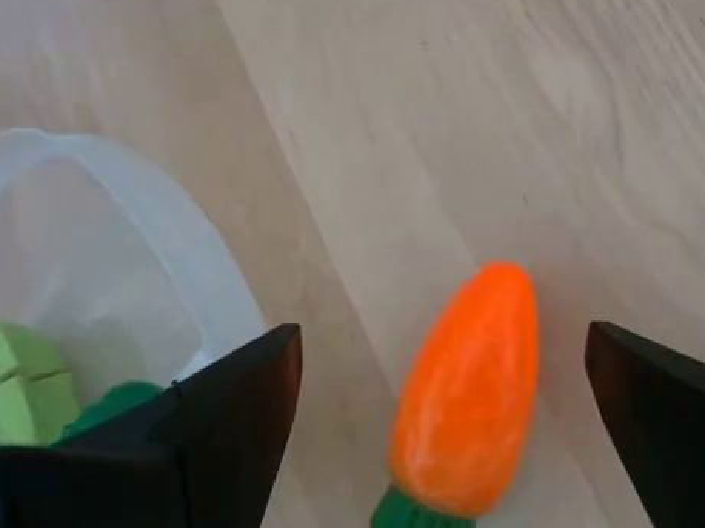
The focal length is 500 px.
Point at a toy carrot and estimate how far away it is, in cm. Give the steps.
Location: (465, 404)
Edge pixels: (405, 389), (529, 418)
Size in pixels = √((529 − 405)² + (418 − 389)²) = 127 px
Actual size ≈ 3.5 cm
Depth = focal length × actual size / size in pixels = 500 × 3.5 / 127 = 13.8 cm
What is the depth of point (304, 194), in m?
0.190
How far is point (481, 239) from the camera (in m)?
0.168
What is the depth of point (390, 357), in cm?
17.5
